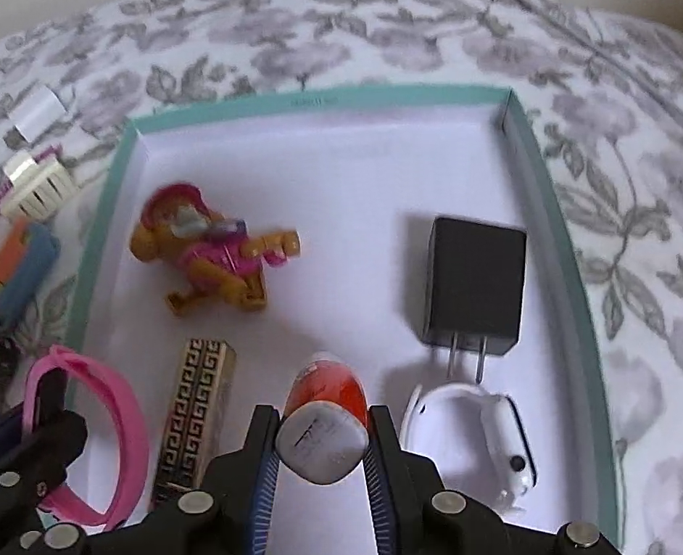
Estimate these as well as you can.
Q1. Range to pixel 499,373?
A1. Estimated at 18 cm.

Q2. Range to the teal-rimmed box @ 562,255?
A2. Estimated at 19 cm.

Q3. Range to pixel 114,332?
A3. Estimated at 21 cm.

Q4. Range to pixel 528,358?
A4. Estimated at 19 cm.

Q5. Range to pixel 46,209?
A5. Estimated at 25 cm.

